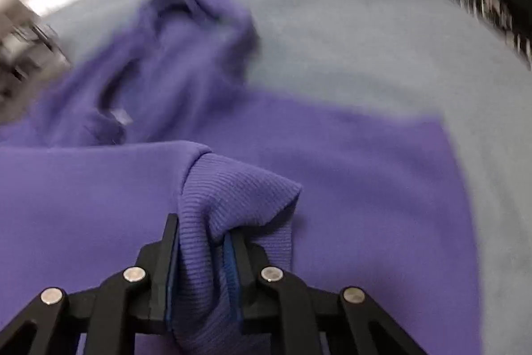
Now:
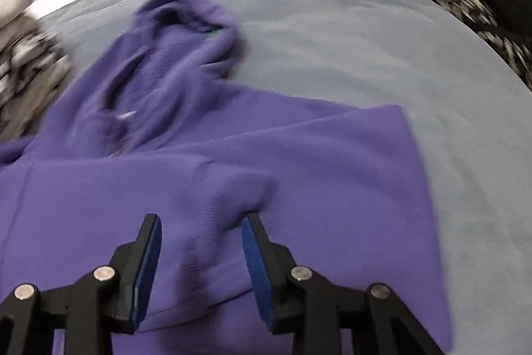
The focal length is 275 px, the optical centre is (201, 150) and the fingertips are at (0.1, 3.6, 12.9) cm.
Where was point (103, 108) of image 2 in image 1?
[97, 105]
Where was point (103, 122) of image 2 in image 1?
[97, 121]
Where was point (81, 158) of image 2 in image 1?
[58, 147]
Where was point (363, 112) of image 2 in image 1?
[397, 121]
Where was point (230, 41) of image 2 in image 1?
[243, 38]
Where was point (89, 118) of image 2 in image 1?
[80, 115]
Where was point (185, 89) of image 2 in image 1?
[192, 88]
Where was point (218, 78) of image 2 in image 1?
[229, 77]
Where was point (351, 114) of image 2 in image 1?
[383, 123]
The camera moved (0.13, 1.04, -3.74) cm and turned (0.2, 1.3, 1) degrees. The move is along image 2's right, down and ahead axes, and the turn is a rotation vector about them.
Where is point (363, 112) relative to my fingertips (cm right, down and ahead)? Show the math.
Same point in image 1: (397, 121)
Lens distortion: too large to triangulate
Depth: about 20.4 cm
Right of the camera: about 13.8 cm
Down from the camera: about -3.2 cm
Offset = (right, down, depth) - fingertips = (13.8, -3.2, 20.4) - (0.1, 3.6, 12.9) = (13.7, -6.8, 7.5) cm
Between the fingers? no
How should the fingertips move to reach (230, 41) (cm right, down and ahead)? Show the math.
Same point in image 1: (243, 38)
Lens distortion: small
With the camera's turn undone = (243, 38) rotated by (-0.2, -1.3, -1) degrees = (235, 39)
Parallax in x = 235 - 230 = 5 px, too small to triangulate
Depth: about 30.6 cm
Right of the camera: about 3.4 cm
Down from the camera: about -12.9 cm
Offset = (right, down, depth) - fingertips = (3.4, -12.9, 30.6) - (0.1, 3.6, 12.9) = (3.3, -16.5, 17.7) cm
Between the fingers? no
